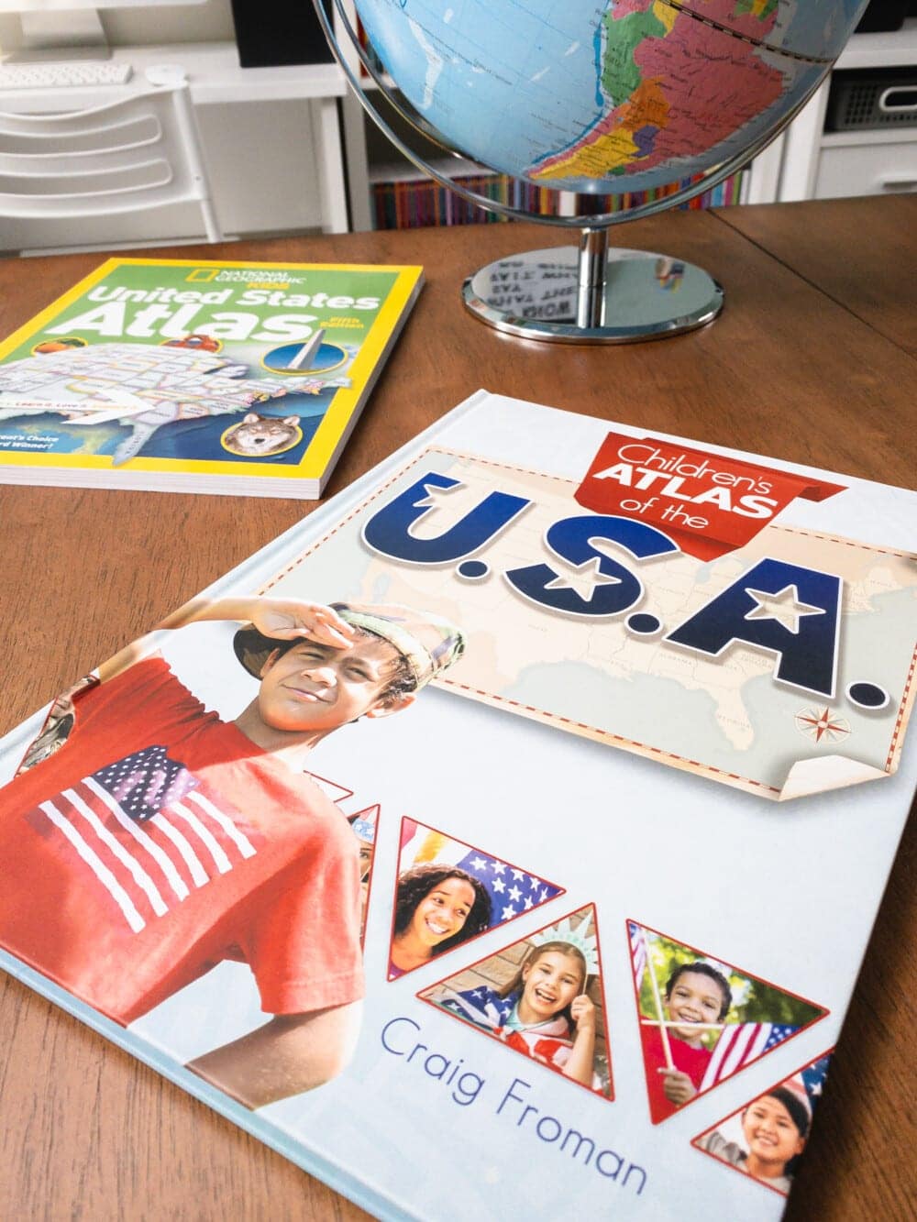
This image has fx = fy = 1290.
Could you estimate how far the chrome globe stand at (592, 293) is from the camera? Report lengths in centimeters.

It's 83.0 centimeters away.

Is the point at (629, 6) farther from the camera than the point at (445, 895)?

yes

Find the depth of the point at (706, 251). Report lengths in centimeters.

94.6 centimeters, roughly.

